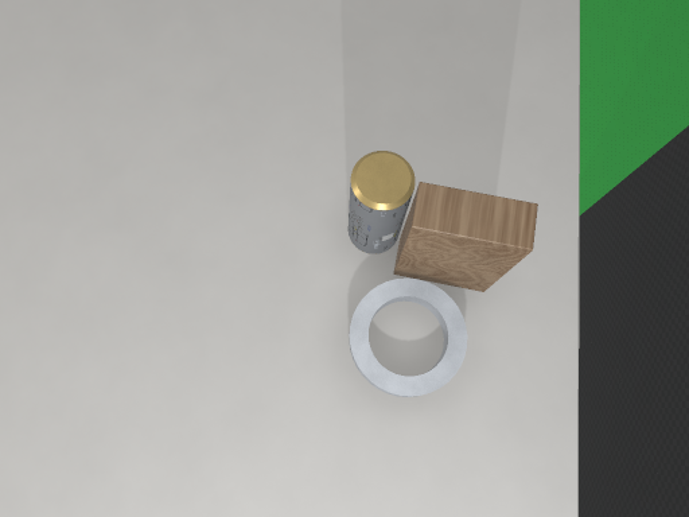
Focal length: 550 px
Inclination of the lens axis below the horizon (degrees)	74
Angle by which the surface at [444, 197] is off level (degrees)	0
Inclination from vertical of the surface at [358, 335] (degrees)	90
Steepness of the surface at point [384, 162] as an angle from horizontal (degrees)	0
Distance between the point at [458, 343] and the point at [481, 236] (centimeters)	14.2
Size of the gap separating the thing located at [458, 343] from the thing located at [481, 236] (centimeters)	0.6
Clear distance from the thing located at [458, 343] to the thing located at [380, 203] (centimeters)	3.4
